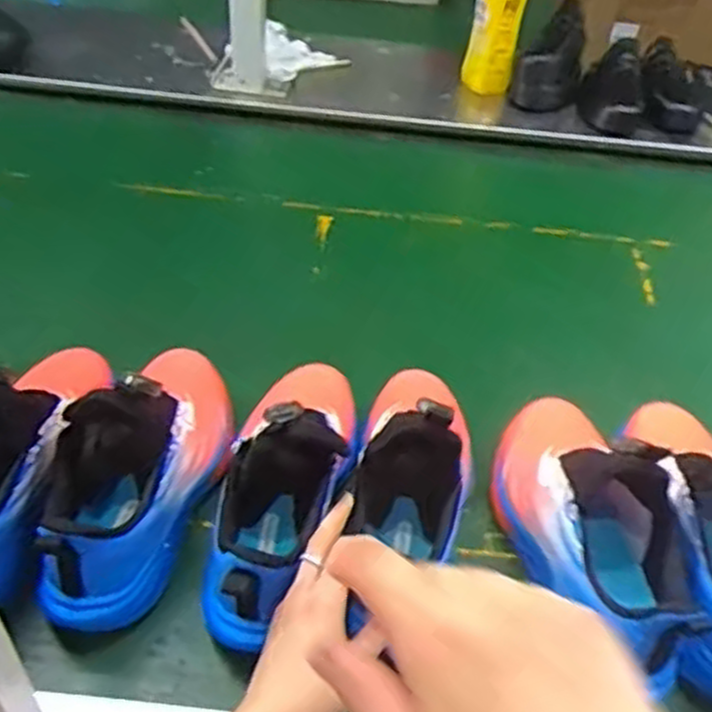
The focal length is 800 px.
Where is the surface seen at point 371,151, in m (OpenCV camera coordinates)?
(0.021, -0.290, 1.138)

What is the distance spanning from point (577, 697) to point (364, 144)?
0.997m

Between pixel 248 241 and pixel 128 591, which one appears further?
pixel 248 241

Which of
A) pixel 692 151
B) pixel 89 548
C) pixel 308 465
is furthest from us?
pixel 692 151

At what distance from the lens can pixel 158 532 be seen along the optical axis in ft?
1.890

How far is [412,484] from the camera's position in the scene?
55.6cm

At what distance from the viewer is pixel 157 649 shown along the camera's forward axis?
577 millimetres

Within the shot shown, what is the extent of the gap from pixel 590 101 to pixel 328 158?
394mm

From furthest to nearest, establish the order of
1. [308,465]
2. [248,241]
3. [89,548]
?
[248,241] > [308,465] > [89,548]

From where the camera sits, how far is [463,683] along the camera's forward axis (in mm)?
214

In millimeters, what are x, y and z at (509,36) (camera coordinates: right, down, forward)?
(215, -447, 1120)

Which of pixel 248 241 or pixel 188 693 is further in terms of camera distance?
pixel 248 241

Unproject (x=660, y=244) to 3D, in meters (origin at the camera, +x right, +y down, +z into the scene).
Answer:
(0.358, -0.131, 0.939)

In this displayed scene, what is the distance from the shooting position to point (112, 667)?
0.565 metres

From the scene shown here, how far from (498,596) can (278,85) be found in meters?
1.004

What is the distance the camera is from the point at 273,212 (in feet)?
3.314

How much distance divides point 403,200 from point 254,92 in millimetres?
266

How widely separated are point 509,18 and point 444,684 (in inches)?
41.65

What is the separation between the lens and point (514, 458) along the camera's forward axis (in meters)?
0.642

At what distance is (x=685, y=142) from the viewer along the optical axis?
45.97 inches

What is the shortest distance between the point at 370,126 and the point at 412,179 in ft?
0.389

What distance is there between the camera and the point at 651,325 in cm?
87.6

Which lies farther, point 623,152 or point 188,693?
point 623,152
